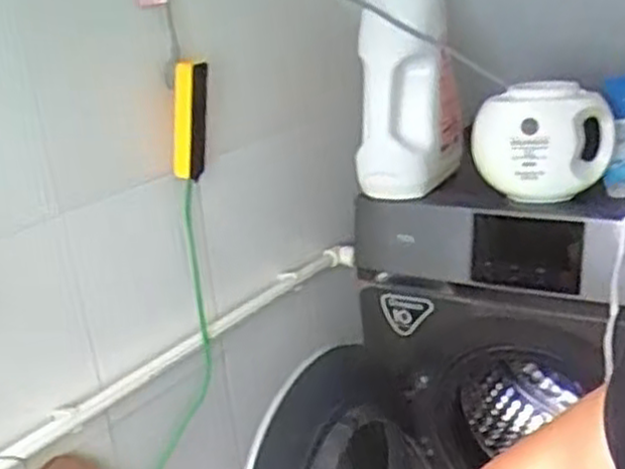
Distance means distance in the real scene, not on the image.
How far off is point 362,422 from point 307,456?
0.107 m

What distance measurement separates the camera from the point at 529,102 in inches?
44.19

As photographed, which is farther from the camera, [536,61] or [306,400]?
[536,61]

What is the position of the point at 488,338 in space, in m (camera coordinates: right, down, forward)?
(0.280, 0.166, 1.260)

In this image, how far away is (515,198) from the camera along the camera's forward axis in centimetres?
116.2

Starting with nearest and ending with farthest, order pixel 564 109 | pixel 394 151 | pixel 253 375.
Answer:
pixel 564 109 < pixel 394 151 < pixel 253 375

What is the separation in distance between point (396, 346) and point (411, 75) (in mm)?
427

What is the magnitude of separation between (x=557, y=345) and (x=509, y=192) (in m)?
0.311

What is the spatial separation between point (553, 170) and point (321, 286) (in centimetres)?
51.3

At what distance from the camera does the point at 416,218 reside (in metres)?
1.263

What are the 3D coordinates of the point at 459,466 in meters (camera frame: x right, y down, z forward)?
(0.264, 0.418, 1.414)

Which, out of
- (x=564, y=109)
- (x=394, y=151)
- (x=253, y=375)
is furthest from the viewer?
(x=253, y=375)

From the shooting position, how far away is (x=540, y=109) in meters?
1.112

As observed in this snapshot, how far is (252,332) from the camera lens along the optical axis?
1341mm

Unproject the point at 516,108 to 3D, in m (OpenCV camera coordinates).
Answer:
(0.287, -0.177, 1.124)

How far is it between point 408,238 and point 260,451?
430mm

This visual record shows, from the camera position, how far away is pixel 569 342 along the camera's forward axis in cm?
131.3

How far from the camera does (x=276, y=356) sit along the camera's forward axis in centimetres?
141.8

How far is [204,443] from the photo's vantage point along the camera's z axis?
1319mm

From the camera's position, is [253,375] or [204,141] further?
[253,375]

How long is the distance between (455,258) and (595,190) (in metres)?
0.226

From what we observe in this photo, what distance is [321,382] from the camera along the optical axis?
1.159 meters
